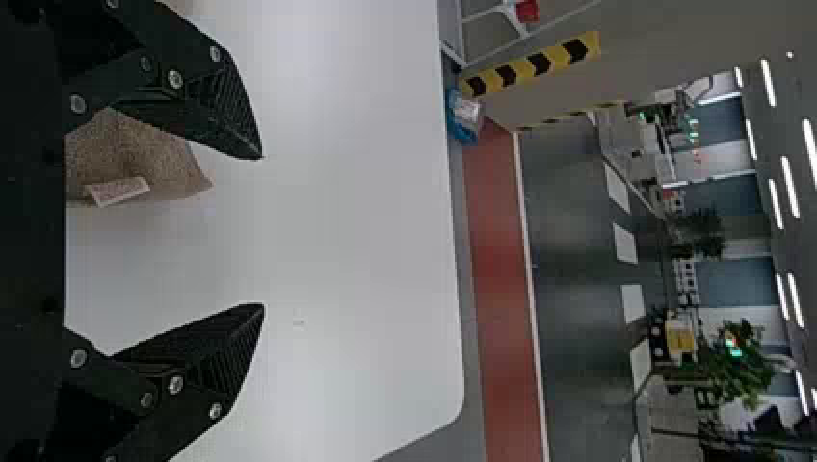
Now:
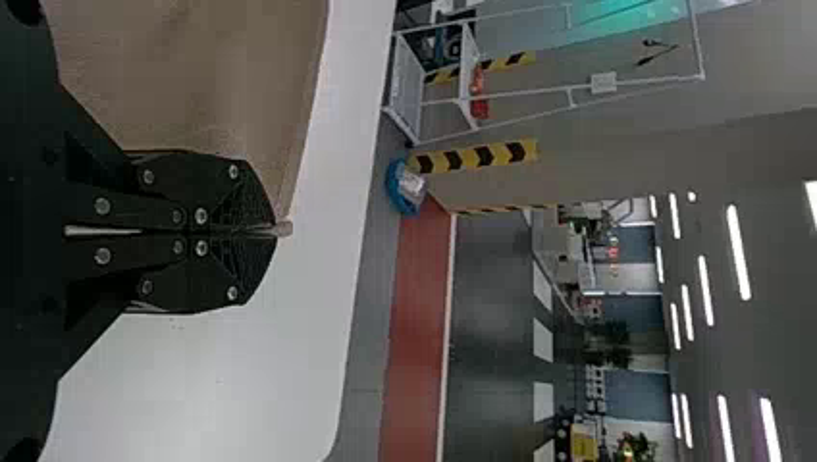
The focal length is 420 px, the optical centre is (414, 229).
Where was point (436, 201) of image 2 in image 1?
[495, 122]
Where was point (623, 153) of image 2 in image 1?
[705, 22]
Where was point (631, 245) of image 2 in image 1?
[714, 124]
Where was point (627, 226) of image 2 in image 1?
[707, 103]
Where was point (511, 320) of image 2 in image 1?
[589, 228]
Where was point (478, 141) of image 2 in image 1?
[531, 48]
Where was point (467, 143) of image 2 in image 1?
[519, 53]
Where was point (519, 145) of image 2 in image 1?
[578, 42]
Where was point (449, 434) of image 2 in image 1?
[544, 348]
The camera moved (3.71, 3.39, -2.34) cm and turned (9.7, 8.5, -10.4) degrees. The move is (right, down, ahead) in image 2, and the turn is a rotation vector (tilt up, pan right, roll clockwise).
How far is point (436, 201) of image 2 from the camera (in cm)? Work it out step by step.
Match in image 1: (495, 122)
Lens distortion: small
With the camera's turn undone = (495, 122) rotated by (-9.7, -8.5, 10.4) degrees = (441, 206)
Disparity in x = 441 - 436 = 5 px, too small to triangulate
Depth: about 307.6 cm
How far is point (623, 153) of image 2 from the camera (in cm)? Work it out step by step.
Match in image 1: (705, 22)
Lens distortion: small
With the camera's turn undone = (705, 22) rotated by (-9.7, -8.5, 10.4) degrees = (630, 159)
Disparity in x = 630 - 623 = 7 px, too small to triangulate
Depth: about 225.1 cm
